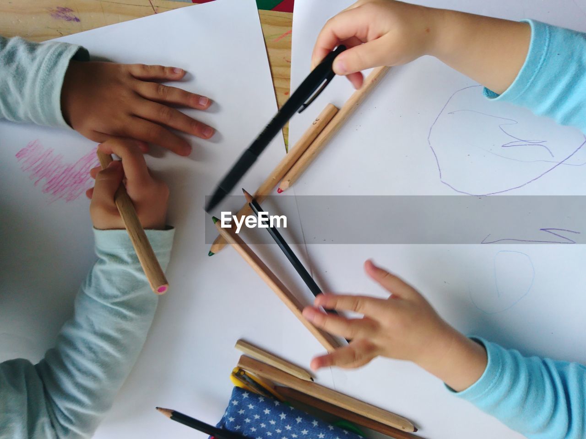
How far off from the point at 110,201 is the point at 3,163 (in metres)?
0.15

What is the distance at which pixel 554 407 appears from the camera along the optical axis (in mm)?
416

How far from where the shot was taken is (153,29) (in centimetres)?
48

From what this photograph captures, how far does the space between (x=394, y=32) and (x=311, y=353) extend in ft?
1.10

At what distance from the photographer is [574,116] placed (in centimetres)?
42

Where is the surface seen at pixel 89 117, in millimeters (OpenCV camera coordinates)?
(-221, -111, 465)

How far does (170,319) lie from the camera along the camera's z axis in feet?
1.57

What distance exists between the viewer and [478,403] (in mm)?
428

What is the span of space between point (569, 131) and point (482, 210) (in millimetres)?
121

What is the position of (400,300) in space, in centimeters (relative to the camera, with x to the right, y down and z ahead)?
(10, 8, 41)

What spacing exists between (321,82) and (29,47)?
318 millimetres

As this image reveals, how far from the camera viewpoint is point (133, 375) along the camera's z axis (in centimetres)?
48

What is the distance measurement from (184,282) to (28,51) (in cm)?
30

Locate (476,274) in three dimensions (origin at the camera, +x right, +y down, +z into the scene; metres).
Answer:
(0.19, 0.06, 0.45)

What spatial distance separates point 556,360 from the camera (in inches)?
17.4

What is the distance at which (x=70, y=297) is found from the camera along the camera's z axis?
0.48 metres

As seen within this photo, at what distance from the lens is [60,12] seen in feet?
1.58

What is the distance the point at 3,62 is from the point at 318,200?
0.36 metres
